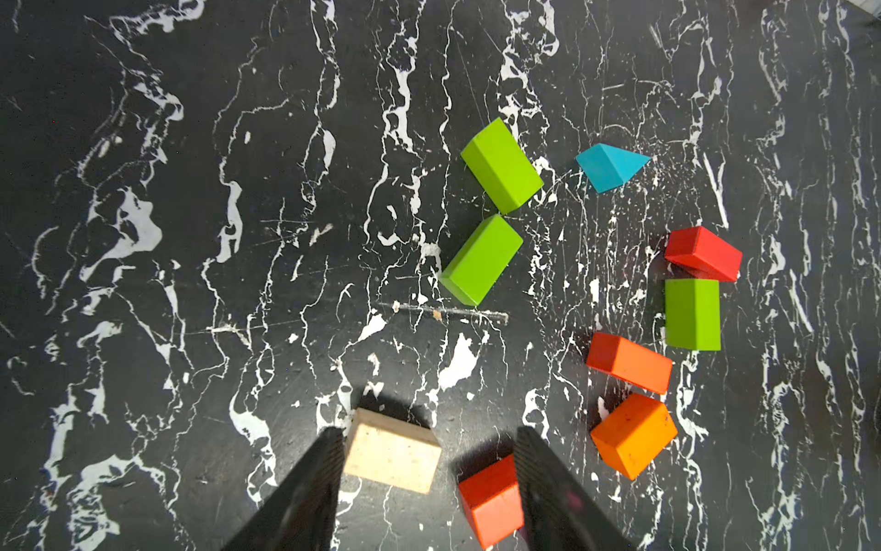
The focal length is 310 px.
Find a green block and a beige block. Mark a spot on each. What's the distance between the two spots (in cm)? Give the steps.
Green block: pixel (493, 155), depth ≈ 22.9 cm
Beige block: pixel (393, 450), depth ≈ 19.7 cm
Offset across the image ≈ 20.0 cm
Depth offset = 22.9 - 19.7 = 3.2 cm
Total distance = sqrt(offset across the image^2 + depth offset^2) = sqrt(20.0^2 + 3.2^2) = 20.3 cm
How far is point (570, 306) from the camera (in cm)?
27.1
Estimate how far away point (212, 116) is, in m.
0.208
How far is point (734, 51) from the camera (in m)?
0.343
